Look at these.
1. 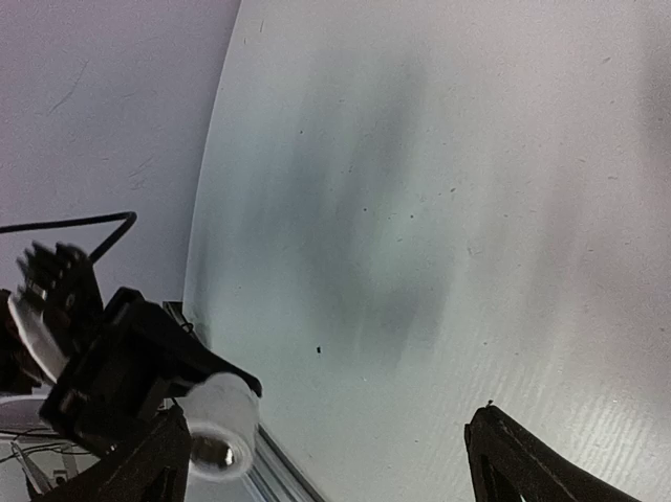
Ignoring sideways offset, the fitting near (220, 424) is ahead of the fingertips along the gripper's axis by 0.033 m.
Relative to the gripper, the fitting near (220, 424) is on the left.
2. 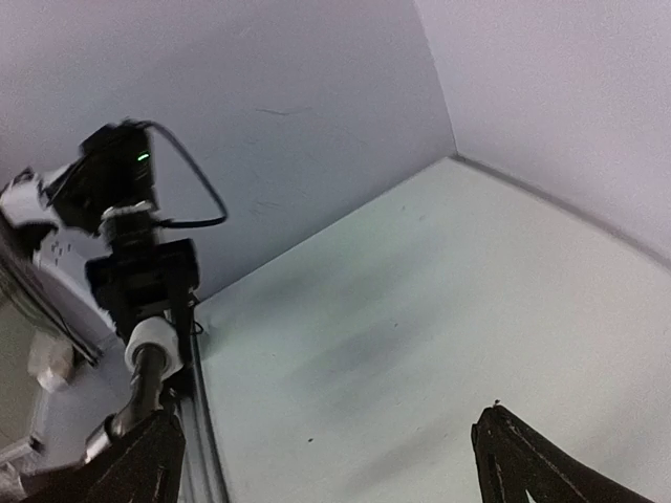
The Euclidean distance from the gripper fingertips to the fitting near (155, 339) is 0.194 m.
